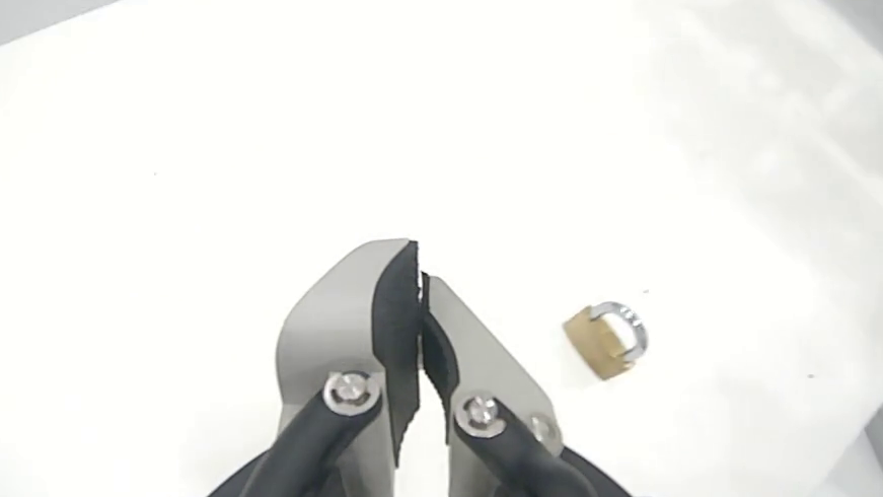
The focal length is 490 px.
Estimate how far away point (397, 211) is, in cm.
33.7
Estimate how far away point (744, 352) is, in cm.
33.8
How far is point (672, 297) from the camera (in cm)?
34.5
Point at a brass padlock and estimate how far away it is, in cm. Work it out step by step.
Pixel: (589, 331)
Edges: (588, 307), (632, 365)
Size in pixels = sqrt((632 - 588)**2 + (365 - 307)**2) = 73 px
True size ~ 4.3 cm
Depth = focal length * true size / size in pixels = 490 * 4.3 / 73 = 28.9 cm
